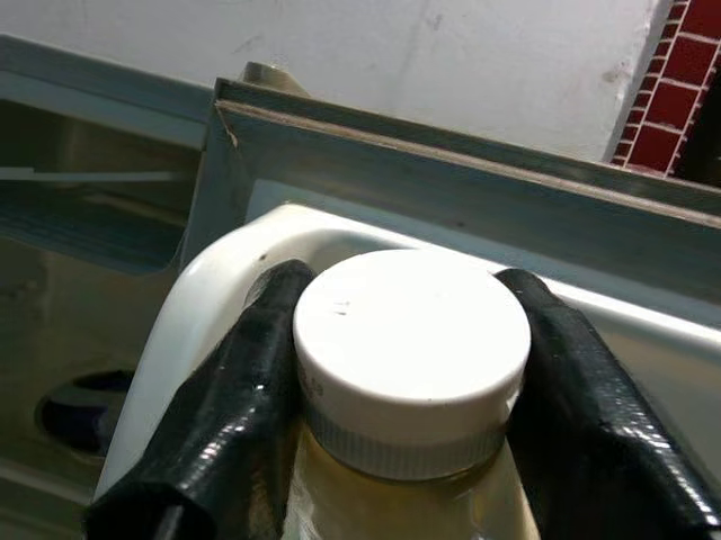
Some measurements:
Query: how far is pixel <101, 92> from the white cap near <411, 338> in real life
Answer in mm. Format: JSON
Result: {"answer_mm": 269}
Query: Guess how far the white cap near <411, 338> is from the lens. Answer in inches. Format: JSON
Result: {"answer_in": 2.7}
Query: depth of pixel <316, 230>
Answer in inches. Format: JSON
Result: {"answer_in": 5.4}
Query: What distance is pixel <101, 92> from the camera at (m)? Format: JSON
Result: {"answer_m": 0.260}
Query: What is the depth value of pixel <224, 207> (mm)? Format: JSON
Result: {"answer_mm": 189}
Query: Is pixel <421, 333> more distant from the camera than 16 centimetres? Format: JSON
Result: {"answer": false}
